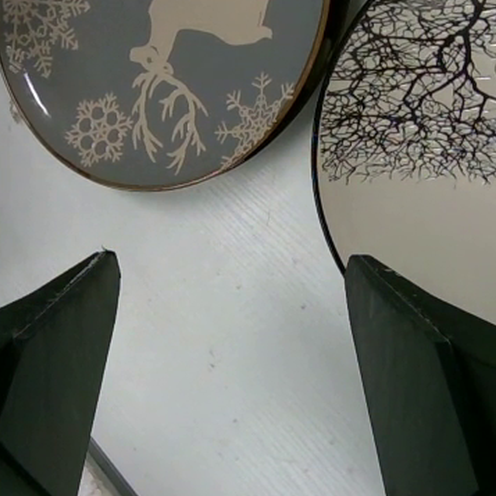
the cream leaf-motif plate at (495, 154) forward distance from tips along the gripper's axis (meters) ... 0.084
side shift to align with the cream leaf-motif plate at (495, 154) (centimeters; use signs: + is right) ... +11.4
